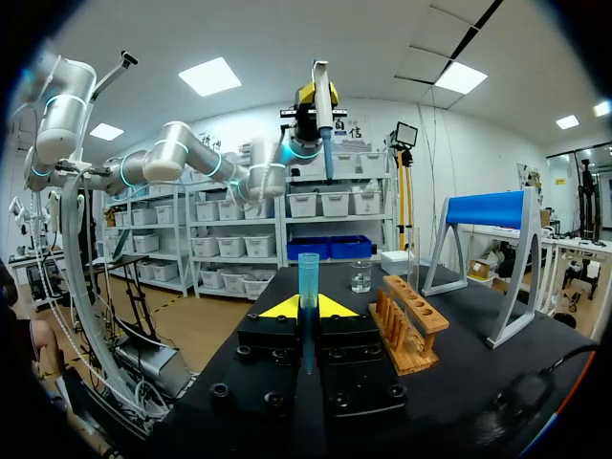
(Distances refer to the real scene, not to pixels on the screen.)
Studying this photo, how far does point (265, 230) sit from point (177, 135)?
2.049 metres

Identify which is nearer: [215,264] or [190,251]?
[190,251]

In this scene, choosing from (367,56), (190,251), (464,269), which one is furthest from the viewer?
(190,251)

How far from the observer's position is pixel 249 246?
2.128 m

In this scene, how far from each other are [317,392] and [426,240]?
2.745 meters

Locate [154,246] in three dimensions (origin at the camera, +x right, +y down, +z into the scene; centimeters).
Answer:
(-244.4, 35.2, 245.9)

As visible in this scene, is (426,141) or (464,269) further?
(426,141)

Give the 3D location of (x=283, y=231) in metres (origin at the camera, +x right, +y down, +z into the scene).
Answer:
(-0.273, 0.082, 2.051)

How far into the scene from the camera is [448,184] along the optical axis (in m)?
2.409

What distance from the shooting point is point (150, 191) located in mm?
2350

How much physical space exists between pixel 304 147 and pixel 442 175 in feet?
9.110

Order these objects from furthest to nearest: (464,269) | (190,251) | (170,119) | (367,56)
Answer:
(170,119) → (190,251) → (367,56) → (464,269)

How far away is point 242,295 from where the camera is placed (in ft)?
6.862

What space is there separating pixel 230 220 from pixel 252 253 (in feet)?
1.465

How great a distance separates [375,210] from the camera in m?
1.937

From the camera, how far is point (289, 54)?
1549mm

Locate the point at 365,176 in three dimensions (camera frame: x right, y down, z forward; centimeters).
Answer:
(56.0, -47.9, 195.1)

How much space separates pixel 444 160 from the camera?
7.878 feet

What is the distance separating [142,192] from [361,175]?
3399 millimetres

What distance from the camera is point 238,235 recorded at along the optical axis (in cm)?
251.0

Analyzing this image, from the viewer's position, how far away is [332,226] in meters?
2.547

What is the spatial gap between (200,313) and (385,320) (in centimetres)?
210.3

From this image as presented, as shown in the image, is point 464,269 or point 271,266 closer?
point 464,269
